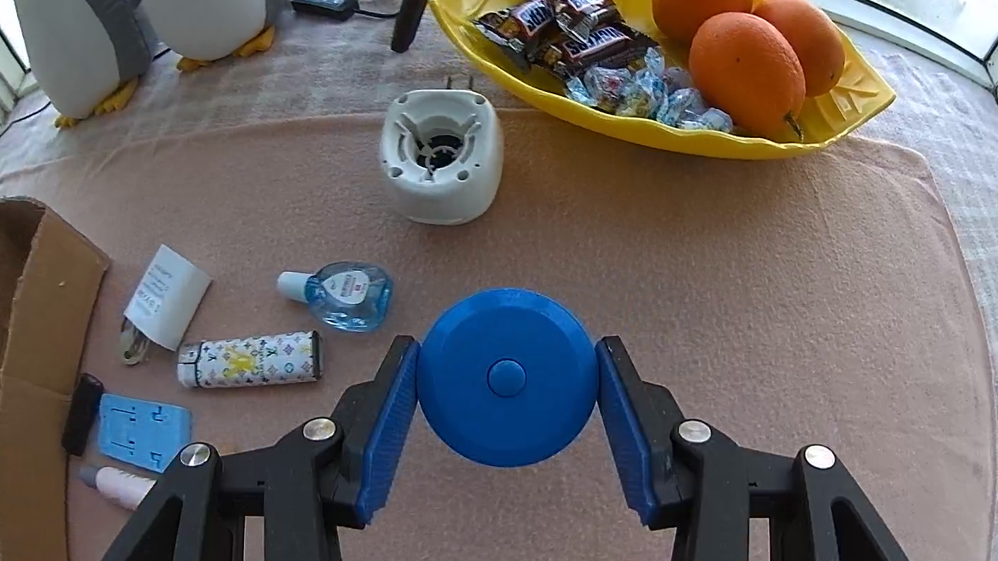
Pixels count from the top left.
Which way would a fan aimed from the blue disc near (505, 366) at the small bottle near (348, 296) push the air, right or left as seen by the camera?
left

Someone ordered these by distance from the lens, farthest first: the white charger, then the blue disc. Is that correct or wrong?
correct

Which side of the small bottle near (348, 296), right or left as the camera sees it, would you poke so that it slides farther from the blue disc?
right

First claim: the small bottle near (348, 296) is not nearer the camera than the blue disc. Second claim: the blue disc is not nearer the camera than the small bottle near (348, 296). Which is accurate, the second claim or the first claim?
the first claim

